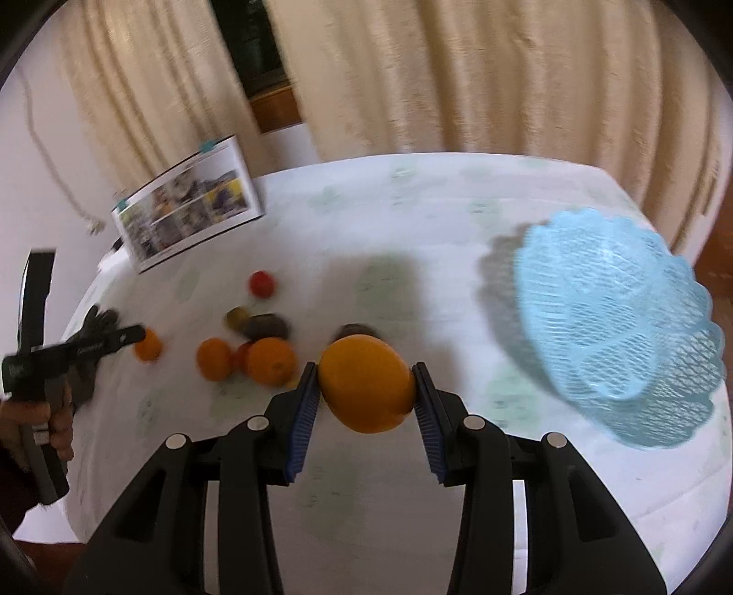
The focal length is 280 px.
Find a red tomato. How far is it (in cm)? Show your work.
Position in the image: (260, 282)
Edge pixels: (262, 270), (262, 298)
Size in pixels = 298 - 270 = 28 px
Real size ≈ 2.9 cm
Distance from the camera = focal length * real size / size in pixels = 280 * 2.9 / 28 = 29.0 cm
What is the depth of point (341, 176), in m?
0.419
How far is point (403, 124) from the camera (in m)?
0.491
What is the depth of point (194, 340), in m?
0.273
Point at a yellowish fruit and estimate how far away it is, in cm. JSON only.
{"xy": [367, 385], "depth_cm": 9.9}
